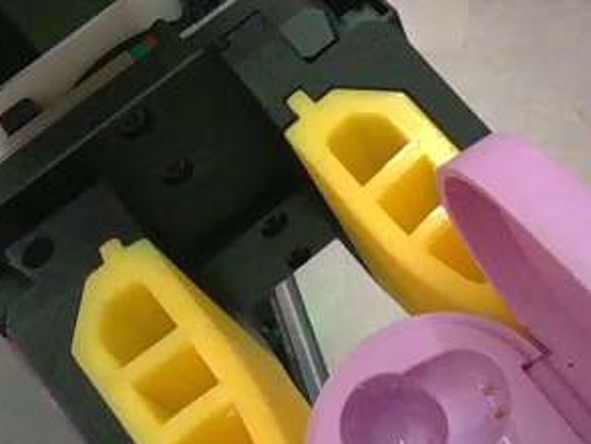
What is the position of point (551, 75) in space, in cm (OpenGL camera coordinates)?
(15.7, 9.0, -47.2)

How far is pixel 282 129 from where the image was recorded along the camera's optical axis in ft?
0.42

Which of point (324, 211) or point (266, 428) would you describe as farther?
point (324, 211)

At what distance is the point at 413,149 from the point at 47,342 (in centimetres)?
6.3

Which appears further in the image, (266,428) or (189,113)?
(189,113)

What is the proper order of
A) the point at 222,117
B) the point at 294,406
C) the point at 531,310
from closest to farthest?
the point at 531,310 → the point at 294,406 → the point at 222,117

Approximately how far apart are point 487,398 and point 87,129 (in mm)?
81

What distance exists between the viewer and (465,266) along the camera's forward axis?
11.4cm

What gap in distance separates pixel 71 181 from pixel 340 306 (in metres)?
0.37

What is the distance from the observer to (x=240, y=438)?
11.8 centimetres

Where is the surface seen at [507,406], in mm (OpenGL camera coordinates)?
(29, -25, -104)

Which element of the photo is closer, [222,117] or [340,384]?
[340,384]

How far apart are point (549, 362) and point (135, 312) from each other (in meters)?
0.06

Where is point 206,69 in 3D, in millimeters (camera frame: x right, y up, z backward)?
(-15, 27, -141)

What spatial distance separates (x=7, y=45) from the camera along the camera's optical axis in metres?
0.11

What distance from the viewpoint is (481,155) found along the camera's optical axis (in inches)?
3.26

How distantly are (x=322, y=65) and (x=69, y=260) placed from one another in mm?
51

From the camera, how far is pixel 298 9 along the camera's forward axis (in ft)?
0.45

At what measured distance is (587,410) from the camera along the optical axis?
100 mm

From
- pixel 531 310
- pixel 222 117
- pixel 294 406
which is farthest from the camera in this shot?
pixel 222 117

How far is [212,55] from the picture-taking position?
140 millimetres

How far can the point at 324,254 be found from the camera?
0.53 m
